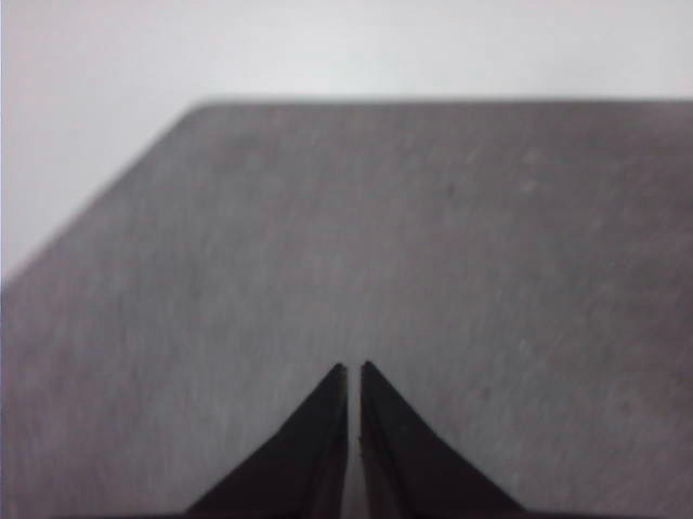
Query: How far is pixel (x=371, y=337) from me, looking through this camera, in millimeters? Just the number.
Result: 318
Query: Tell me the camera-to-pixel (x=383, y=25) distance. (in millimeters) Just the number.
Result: 652
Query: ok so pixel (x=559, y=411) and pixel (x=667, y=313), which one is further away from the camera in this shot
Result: pixel (x=667, y=313)
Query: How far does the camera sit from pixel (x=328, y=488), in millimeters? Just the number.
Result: 91
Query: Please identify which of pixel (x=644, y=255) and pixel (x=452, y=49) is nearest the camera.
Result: pixel (x=644, y=255)
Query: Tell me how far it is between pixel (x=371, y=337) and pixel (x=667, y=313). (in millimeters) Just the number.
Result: 200
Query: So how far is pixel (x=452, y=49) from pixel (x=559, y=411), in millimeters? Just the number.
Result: 539
